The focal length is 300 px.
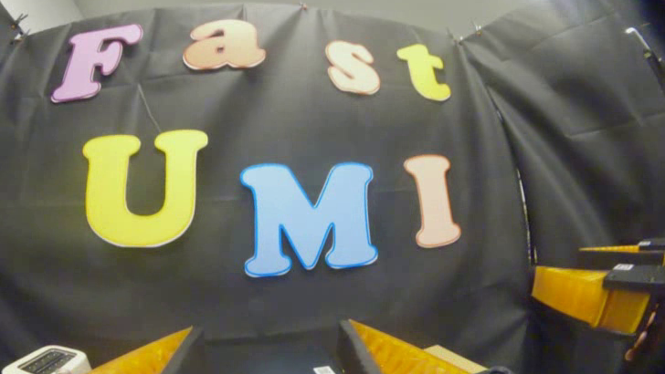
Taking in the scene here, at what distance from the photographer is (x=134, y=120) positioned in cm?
66.4

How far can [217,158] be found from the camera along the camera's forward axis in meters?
0.721

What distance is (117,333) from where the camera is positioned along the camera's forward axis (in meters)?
0.517

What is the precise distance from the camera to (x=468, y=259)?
90.7 cm

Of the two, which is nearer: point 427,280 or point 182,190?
point 182,190

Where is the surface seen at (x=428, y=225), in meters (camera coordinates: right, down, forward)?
(0.305, 0.131, 0.873)

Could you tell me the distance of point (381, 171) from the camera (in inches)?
34.19

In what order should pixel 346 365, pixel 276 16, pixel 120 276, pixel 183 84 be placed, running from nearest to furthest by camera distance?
1. pixel 346 365
2. pixel 120 276
3. pixel 183 84
4. pixel 276 16

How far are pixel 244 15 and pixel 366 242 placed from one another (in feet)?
3.193

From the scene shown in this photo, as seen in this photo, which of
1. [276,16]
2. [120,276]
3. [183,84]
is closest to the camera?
[120,276]

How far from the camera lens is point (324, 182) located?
80.0 centimetres

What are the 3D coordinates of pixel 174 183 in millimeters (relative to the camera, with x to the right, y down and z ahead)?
(-394, -12, 653)

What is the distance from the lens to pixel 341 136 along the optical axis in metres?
0.852

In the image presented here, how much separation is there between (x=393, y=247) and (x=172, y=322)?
0.651 metres

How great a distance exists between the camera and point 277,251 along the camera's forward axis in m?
0.715

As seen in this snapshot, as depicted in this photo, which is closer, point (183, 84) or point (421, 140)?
point (183, 84)

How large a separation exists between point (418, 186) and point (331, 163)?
0.293 metres

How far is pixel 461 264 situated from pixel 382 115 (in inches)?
24.14

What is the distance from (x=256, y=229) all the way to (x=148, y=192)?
0.305 m

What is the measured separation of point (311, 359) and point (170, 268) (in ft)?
1.389

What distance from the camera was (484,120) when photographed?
1.019 m

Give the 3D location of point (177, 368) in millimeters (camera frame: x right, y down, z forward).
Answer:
(-59, 87, 86)

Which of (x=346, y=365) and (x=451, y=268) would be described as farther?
(x=451, y=268)
